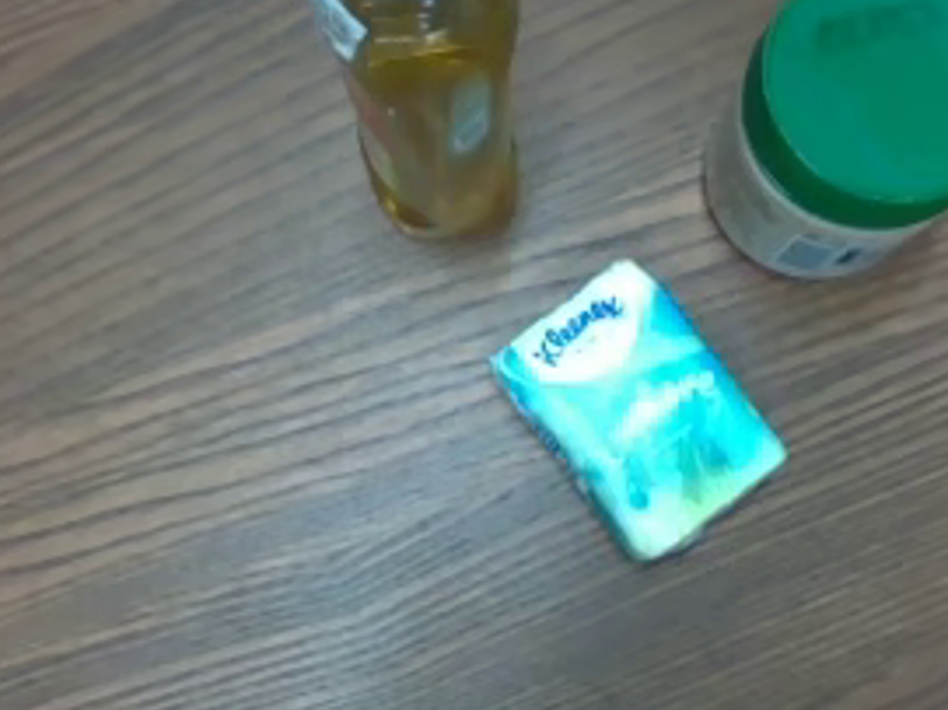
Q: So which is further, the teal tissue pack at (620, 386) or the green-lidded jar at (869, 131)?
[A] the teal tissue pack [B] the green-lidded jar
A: A
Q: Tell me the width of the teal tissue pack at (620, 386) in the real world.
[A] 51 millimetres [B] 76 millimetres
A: A
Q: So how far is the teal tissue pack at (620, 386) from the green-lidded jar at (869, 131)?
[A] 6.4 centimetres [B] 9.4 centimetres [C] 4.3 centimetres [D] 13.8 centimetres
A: B
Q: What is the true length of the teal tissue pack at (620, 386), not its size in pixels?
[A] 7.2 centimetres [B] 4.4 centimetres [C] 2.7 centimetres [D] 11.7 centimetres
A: A
